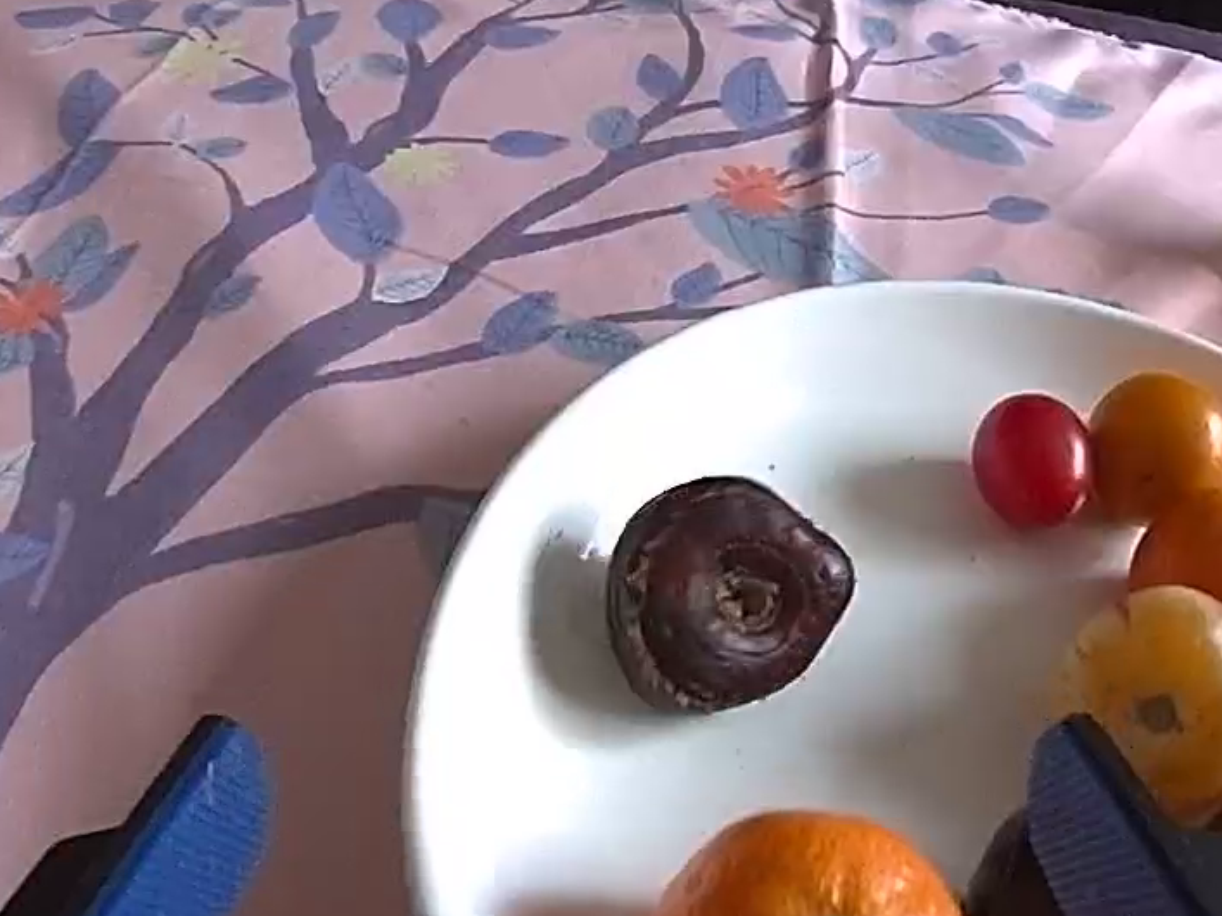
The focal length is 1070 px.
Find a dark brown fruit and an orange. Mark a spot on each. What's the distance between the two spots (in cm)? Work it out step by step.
Dark brown fruit: pixel (723, 593), depth ≈ 18.8 cm
Orange: pixel (1164, 438), depth ≈ 21.8 cm
Gap in the image plane ≈ 10.6 cm
Depth gap = 21.8 - 18.8 = 3.0 cm
Distance = √(gap in the image plane² + depth gap²) = √(10.6² + 3.0²) = 11.0 cm
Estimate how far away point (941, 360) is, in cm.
25.2
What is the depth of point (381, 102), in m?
0.360
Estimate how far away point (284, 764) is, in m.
0.183
